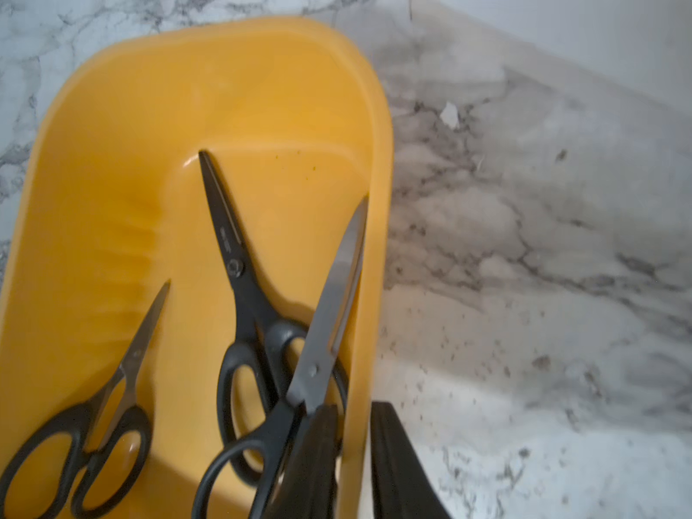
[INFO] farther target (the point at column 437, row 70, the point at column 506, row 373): the point at column 437, row 70
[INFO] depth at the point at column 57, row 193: 135 mm
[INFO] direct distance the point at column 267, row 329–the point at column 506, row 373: 108 mm
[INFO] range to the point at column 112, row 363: 156 mm
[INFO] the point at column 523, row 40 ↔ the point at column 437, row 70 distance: 39 mm
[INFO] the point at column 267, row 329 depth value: 138 mm
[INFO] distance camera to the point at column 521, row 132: 135 mm
